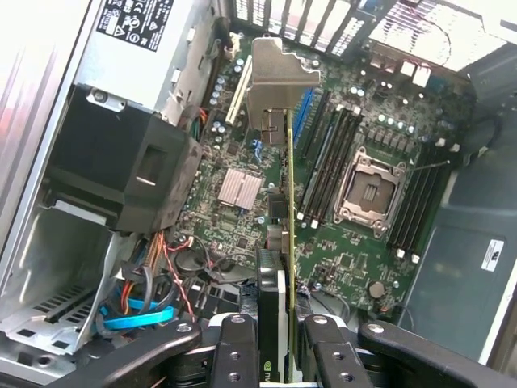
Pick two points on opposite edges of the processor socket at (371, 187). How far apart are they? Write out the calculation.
Real size ≈ 8.3 cm
Opposite edges: (359, 223), (381, 161)
Apparent size = √((381 − 359)² + (223 − 161)²) = 66 px
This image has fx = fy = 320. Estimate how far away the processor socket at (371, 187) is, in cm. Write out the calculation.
Depth = focal length × real size / apparent size = 320 × 8.3 / 66 = 40.2 cm
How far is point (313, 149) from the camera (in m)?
0.401
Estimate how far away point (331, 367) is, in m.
0.080
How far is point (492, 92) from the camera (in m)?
0.340
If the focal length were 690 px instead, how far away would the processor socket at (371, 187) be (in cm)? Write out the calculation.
Depth = focal length × real size / apparent size = 690 × 8.3 / 66 = 86.8 cm
